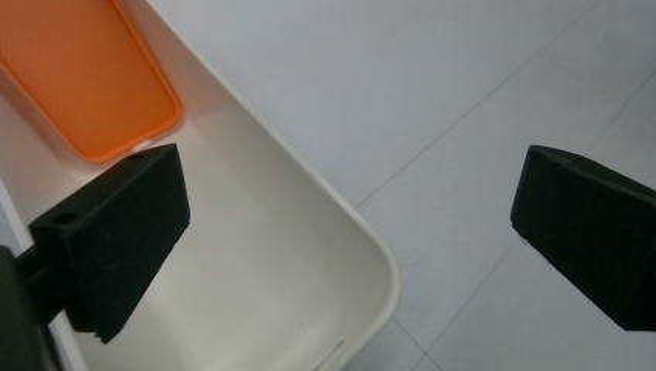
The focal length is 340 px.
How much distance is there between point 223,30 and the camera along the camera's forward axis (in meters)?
0.315

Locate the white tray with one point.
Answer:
[310, 255]

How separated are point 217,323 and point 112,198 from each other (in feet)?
0.485

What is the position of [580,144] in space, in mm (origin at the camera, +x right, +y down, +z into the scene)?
(216, -35, 284)

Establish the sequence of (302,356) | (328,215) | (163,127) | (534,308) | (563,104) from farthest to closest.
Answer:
(563,104) → (163,127) → (534,308) → (302,356) → (328,215)

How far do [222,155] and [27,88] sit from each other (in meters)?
0.118

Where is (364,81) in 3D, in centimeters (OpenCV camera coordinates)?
(3.2, -9.3, 29.8)

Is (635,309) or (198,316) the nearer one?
(635,309)

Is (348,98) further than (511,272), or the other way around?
(348,98)

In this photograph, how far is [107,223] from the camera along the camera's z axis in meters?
0.062

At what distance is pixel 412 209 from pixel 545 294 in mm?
100

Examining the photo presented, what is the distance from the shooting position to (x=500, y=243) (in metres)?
0.232

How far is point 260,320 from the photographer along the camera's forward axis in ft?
0.629

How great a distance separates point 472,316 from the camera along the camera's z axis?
20.6 centimetres

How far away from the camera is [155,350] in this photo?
18.1 cm

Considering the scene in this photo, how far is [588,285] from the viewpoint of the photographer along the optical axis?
71 millimetres

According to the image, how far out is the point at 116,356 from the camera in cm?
17.8

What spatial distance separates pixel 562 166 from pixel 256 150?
0.438 ft
